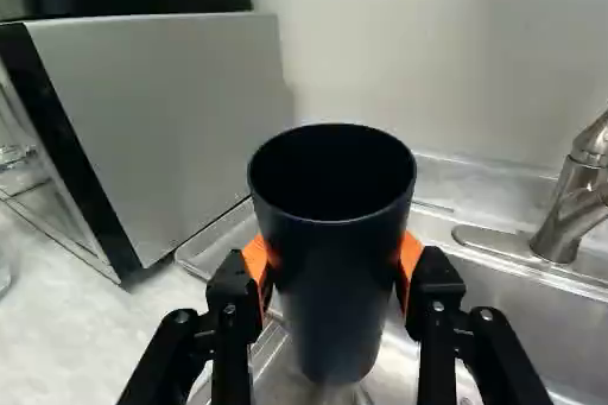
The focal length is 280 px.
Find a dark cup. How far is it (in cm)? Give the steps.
Position in the image: (329, 184)
Edges: (296, 350), (341, 124)
Size in the image = √((341 - 296)² + (350 - 124)²) = 230 px
Physical size ≈ 13.1 cm
Distance = focal length × physical size / size in the image = 280 × 13.1 / 230 = 15.9 cm
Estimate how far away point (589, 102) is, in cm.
39.1
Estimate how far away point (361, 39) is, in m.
0.496
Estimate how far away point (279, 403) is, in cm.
30.7
